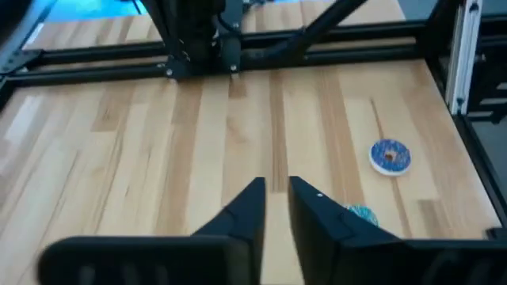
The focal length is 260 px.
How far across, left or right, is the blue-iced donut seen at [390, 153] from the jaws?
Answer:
Right: 15.7 cm
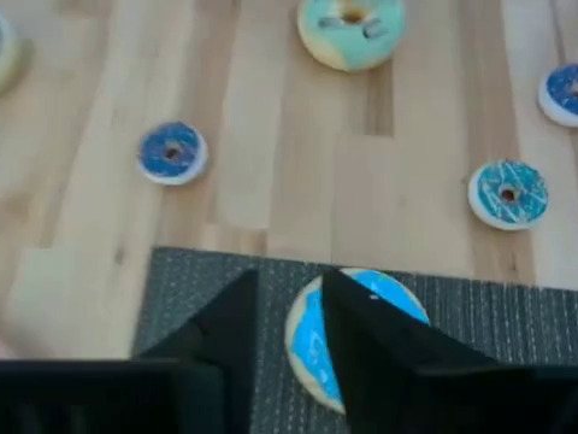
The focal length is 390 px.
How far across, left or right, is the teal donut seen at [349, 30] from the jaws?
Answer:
Right: 5.8 cm
